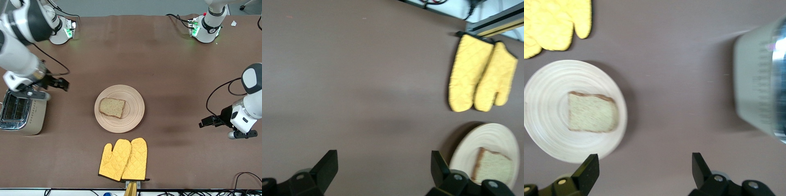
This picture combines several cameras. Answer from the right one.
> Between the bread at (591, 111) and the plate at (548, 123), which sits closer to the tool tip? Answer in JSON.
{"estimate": "bread"}
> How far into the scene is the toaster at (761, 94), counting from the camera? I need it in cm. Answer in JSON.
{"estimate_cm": 31.2}
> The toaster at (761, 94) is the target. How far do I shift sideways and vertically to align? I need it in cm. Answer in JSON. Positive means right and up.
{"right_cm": 22.2, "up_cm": 5.1}
